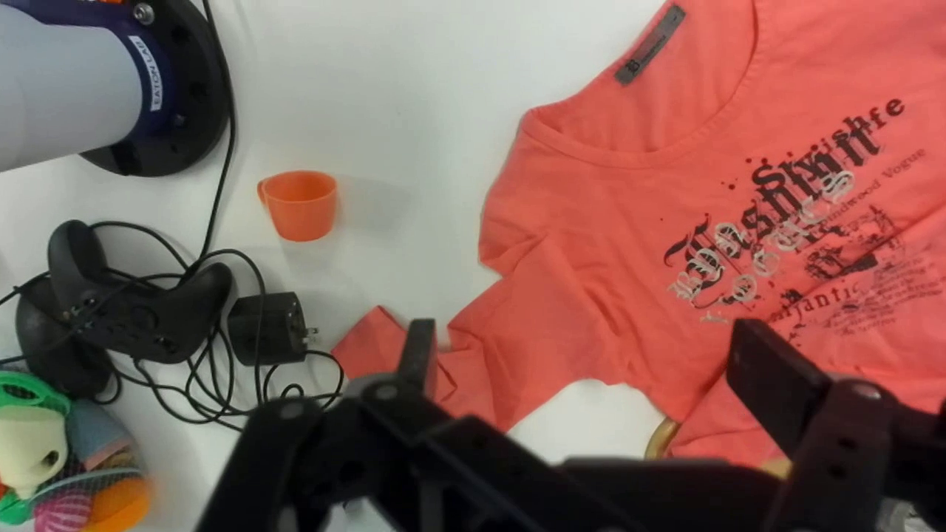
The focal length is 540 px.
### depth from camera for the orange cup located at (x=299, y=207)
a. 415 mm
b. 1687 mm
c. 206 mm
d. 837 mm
a. 415 mm

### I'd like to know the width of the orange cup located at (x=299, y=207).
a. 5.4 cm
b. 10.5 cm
a. 5.4 cm

